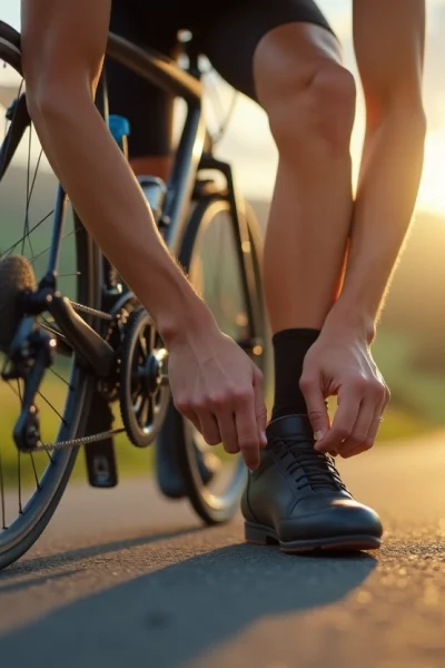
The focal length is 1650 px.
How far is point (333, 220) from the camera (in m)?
2.30
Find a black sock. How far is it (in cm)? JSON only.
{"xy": [290, 370], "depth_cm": 232.8}
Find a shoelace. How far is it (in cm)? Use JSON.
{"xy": [313, 467], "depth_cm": 222.3}
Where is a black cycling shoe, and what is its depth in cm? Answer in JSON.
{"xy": [304, 497], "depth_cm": 218.0}
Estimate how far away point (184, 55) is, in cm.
287.8
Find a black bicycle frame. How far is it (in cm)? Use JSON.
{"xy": [170, 212], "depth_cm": 276.6}
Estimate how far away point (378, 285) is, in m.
2.24
